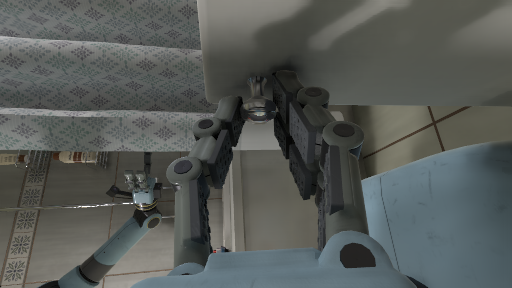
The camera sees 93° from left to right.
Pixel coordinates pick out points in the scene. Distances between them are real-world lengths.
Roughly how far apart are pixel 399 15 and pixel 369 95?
0.082 meters

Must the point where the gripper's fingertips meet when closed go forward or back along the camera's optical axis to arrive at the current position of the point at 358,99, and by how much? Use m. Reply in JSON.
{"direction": "forward", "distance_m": 0.037}

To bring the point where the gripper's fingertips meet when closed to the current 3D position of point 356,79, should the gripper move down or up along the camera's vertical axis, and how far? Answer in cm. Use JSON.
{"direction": "up", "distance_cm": 2.2}

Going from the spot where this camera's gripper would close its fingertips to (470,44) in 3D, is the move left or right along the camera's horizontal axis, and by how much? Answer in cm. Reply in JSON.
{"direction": "right", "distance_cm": 10.5}

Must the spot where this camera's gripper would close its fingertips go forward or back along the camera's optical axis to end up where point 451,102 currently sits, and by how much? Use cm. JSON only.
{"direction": "forward", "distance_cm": 5.4}

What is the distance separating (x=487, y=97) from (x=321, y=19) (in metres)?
0.182

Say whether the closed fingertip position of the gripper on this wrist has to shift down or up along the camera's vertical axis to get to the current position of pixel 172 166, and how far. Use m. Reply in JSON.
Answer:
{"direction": "down", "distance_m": 0.027}

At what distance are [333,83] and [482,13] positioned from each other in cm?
7.1

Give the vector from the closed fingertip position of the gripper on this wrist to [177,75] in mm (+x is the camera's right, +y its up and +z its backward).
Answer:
(-208, 163, -500)

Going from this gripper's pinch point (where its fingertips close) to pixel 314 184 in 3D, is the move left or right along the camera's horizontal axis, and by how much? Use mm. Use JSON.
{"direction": "right", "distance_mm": 26}

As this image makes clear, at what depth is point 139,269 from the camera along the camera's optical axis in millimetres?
1190

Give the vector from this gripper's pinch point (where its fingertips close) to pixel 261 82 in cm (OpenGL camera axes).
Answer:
(0.2, 1.8, 0.2)

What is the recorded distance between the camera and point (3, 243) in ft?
3.751

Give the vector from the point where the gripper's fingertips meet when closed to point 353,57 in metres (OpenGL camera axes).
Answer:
(0.049, 0.027, 0.018)

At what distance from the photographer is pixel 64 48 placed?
0.584 m

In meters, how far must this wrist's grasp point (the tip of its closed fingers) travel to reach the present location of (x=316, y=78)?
0.041

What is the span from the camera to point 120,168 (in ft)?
4.371

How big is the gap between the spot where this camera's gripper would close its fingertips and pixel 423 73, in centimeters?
10.3

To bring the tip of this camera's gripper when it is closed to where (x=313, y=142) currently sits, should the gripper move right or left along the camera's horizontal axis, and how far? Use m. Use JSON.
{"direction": "right", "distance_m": 0.021}

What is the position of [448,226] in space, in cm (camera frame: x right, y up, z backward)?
(16.9, -7.2, -21.4)
